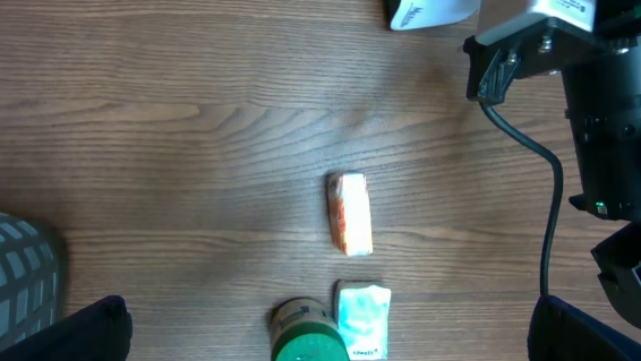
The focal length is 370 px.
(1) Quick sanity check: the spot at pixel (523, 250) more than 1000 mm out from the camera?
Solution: No.
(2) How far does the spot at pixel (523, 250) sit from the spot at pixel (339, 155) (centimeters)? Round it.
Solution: Roughly 24 cm.
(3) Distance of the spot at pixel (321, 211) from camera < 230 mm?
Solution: No.
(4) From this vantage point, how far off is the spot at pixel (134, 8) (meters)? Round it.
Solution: About 0.35 m.
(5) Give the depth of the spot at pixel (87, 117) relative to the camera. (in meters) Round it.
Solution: I'd say 0.34 m.
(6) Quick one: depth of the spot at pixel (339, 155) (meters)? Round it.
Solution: It's about 0.38 m away.
